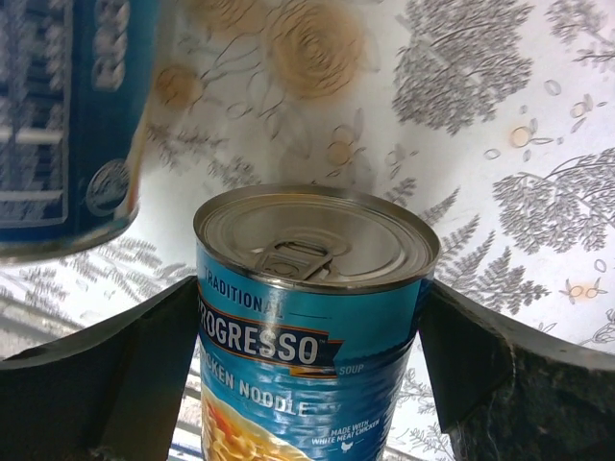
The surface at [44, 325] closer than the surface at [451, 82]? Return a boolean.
false
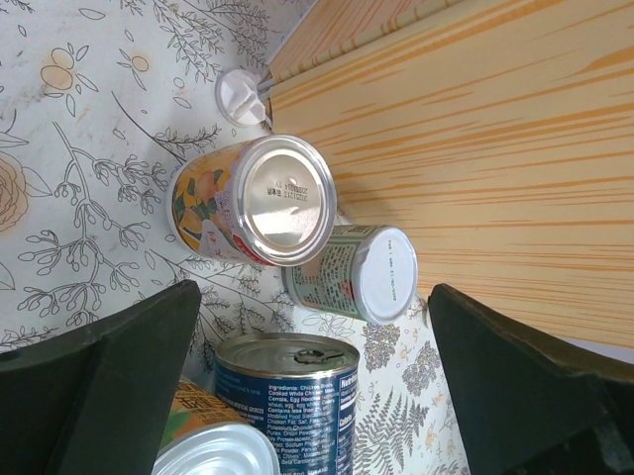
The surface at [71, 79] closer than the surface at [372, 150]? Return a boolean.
true
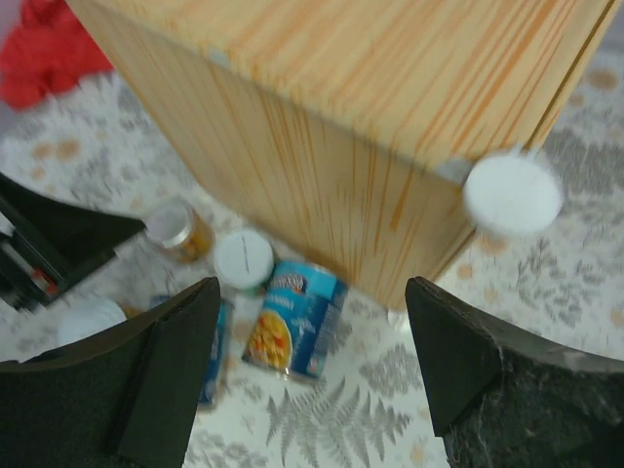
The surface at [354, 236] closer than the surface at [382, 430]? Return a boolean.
true
